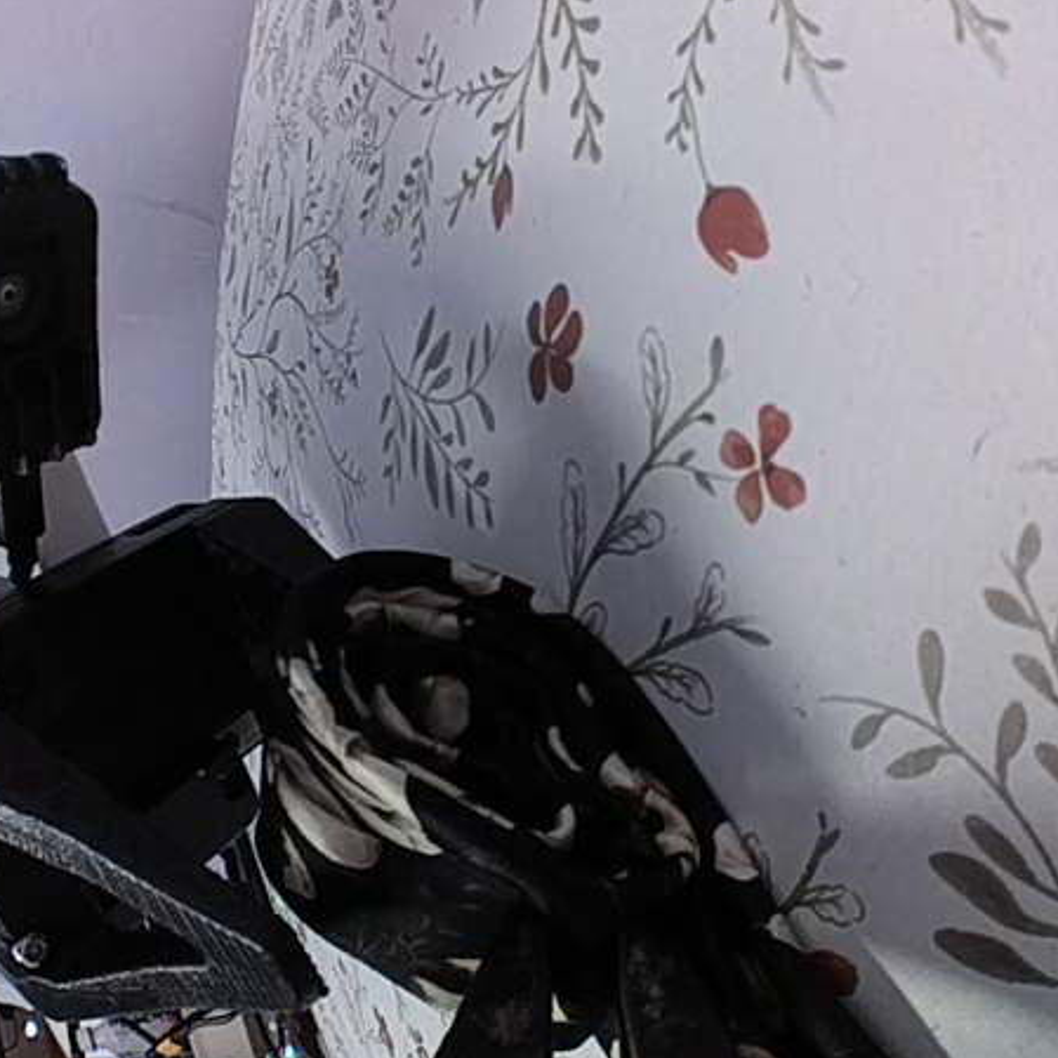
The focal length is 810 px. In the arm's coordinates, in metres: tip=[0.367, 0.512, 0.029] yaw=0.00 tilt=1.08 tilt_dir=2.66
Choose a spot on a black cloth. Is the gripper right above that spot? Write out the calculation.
Black cloth: pixel (493, 825)
Going straight down, the gripper lands at: (584, 923)
Gap right in the image ≈ 0.005 m, after correcting for the viewing angle (in raw pixels, the point is left of the landing spot)
Gap up in the image ≈ 0.019 m
Image right, in the arm's axes = (cos(yaw), sin(yaw)) = (cos(0.00), sin(0.00)) = (1.000, 0.000)
Image up, in the arm's axes = (-sin(yaw), cos(yaw)) = (0.000, 1.000)
Move = gap right × image right + gap up × image up = 0.005 × (1.000, 0.000) + 0.019 × (0.000, 1.000) = (0.005, 0.019) m
Goal = tip + move = (0.367, 0.512) + (0.005, 0.019) = (0.372, 0.531) m
Length of the move = √(0.005² + 0.019²) = 0.01965 m
Lined up (within 0.02 m)? 0.01965 < 0.02, so yes
